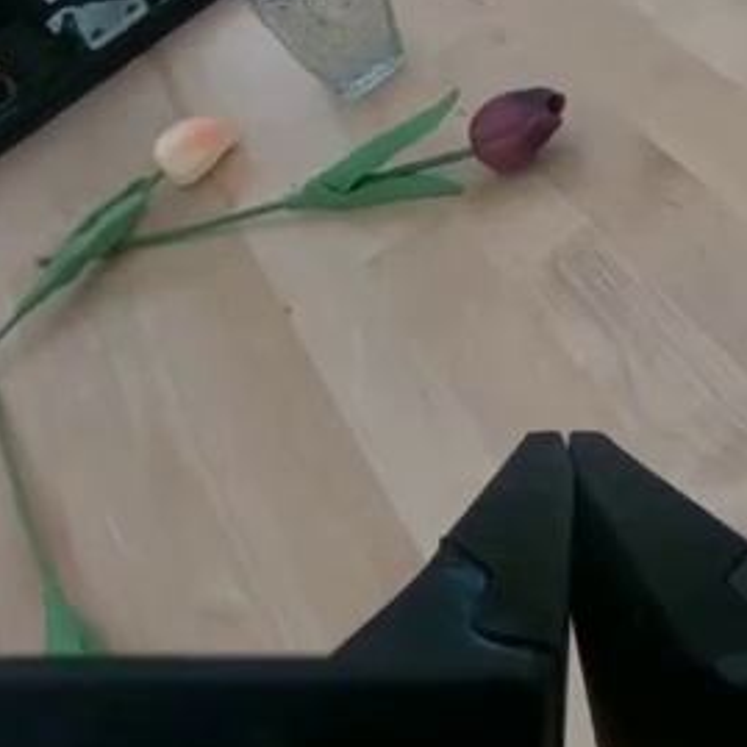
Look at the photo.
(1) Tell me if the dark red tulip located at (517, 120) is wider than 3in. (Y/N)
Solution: N
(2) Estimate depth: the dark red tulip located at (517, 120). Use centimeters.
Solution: ~41.6cm
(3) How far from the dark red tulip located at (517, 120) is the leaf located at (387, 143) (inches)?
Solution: ~2.8in
